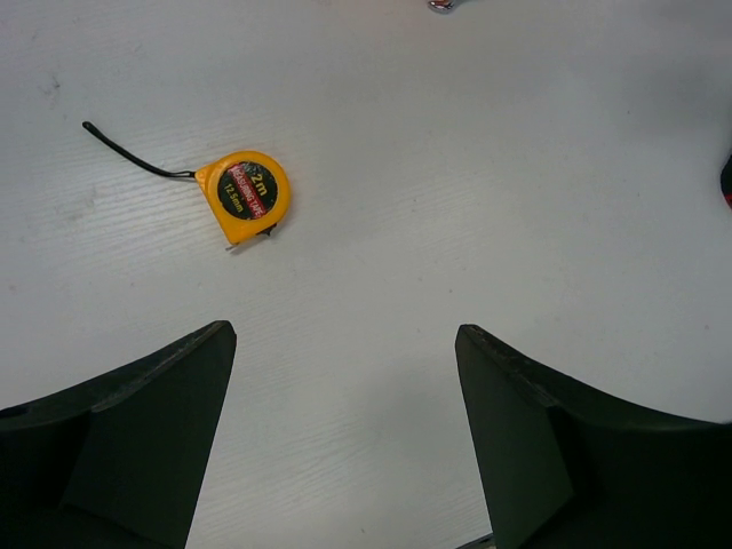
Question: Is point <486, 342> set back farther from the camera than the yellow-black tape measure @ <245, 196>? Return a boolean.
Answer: false

